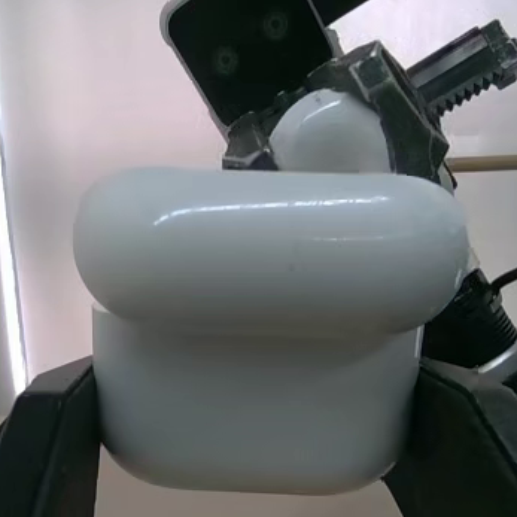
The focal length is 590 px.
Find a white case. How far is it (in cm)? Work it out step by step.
Position in the image: (258, 344)
Edge pixels: (92, 328), (420, 335)
Span in the image = sqrt((420 - 92)^2 + (335 - 328)^2) = 328 px
Real span: about 4.8 cm
Distance from the camera = focal length * real span / span in the image = 590 * 4.8 / 328 = 8.6 cm
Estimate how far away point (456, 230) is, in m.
0.073
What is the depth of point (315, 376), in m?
0.085
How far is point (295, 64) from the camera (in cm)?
16.8
